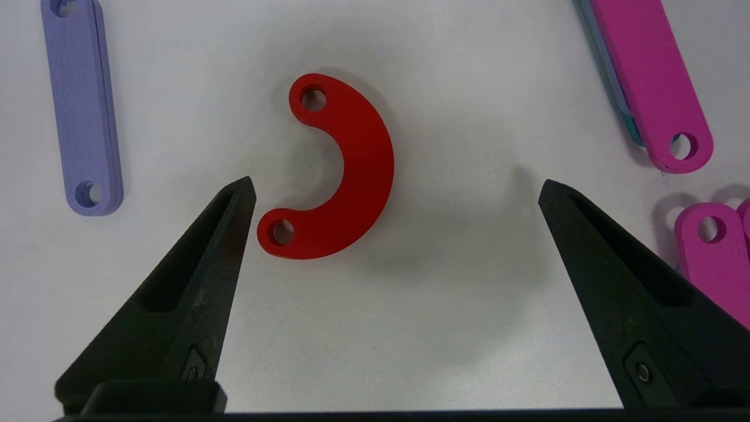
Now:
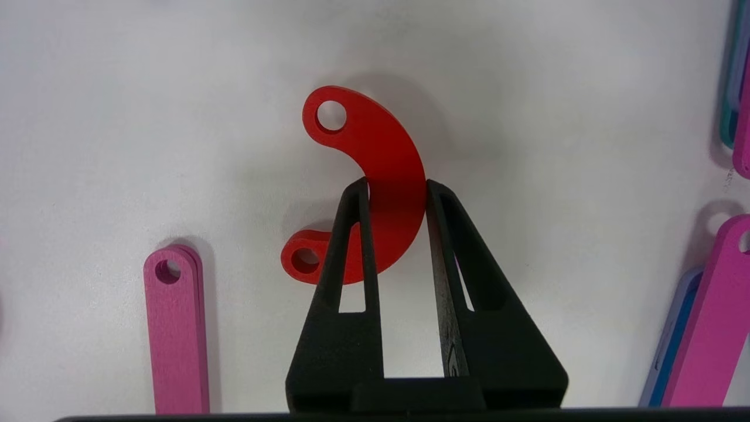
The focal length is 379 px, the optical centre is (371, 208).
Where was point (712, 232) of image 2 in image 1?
[671, 227]
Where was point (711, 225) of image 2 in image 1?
[669, 222]
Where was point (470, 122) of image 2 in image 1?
[398, 215]
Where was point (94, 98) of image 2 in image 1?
[73, 312]
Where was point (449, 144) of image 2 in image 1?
[387, 241]
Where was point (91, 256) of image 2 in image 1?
out of view
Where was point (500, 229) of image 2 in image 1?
[466, 300]
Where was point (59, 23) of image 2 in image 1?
[32, 262]
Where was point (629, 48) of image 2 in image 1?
[512, 99]
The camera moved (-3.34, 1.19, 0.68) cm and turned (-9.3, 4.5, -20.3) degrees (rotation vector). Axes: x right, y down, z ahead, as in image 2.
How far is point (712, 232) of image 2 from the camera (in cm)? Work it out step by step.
Match in image 1: (671, 227)
Lens distortion: small
Without the rotation = (671, 227) rotated by (9.3, -4.5, 20.3) degrees = (609, 258)
Parallax in x = 609 - 712 = -103 px
Pixels from centre = 609 - 371 = 238 px
Depth = (focal length × move right - pixels from centre × move ahead) / parallax = (379 × (-3.34) - 238 × 0.68) / (-103) = (-1265.86 - 161.84) / (-103) = -1427.7 / (-103) = 13.9 cm
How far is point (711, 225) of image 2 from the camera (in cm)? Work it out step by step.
Match in image 1: (669, 222)
Lens distortion: small
Without the rotation = (669, 222) rotated by (9.3, -4.5, 20.3) degrees = (609, 254)
Parallax in x = 609 - 711 = -102 px
Pixels from centre = 609 - 371 = 238 px
Depth = (focal length × move right - pixels from centre × move ahead) / parallax = (379 × (-3.34) - 238 × 0.68) / (-102) = (-1265.86 - 161.84) / (-102) = -1427.7 / (-102) = 14.0 cm
